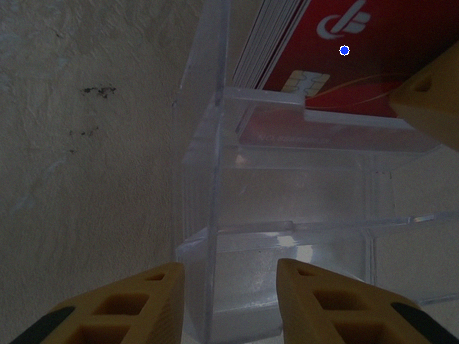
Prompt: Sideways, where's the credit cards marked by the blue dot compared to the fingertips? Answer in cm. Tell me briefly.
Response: Should be 2.7cm to the right.

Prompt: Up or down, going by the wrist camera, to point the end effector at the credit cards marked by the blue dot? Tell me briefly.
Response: Up, as the camera sees it.

